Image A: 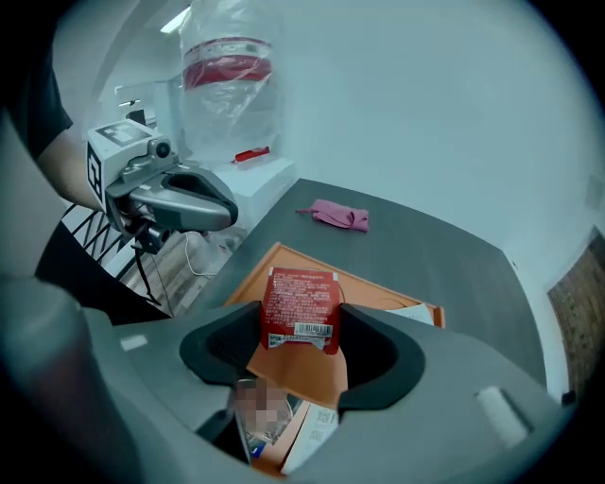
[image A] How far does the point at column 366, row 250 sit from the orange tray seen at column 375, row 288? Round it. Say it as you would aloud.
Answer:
sixteen centimetres
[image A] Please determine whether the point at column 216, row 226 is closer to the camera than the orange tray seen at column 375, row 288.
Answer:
yes
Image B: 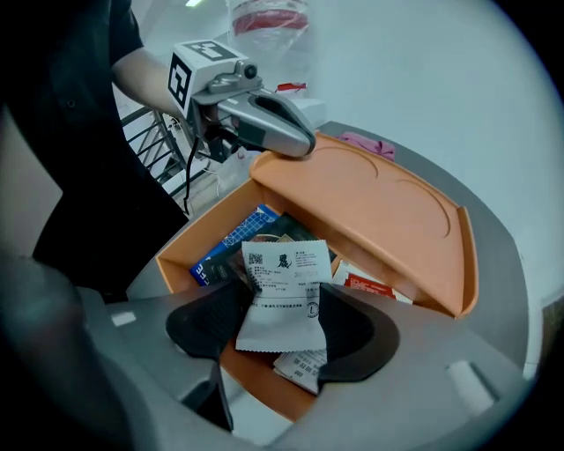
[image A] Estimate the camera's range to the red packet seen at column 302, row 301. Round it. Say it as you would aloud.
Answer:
ten centimetres
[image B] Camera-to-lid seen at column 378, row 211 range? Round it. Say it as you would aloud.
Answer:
ten centimetres
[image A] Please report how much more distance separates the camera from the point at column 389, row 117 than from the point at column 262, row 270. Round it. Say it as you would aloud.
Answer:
sixteen centimetres
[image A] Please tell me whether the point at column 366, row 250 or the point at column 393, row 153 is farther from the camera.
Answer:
the point at column 393, row 153
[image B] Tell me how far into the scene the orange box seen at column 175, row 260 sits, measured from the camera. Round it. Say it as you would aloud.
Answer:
eleven centimetres
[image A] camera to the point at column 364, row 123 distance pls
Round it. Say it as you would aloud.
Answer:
thirty-seven centimetres
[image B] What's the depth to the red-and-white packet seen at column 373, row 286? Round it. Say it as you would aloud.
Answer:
eleven centimetres
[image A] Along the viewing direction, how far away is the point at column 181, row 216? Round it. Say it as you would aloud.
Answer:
ten centimetres
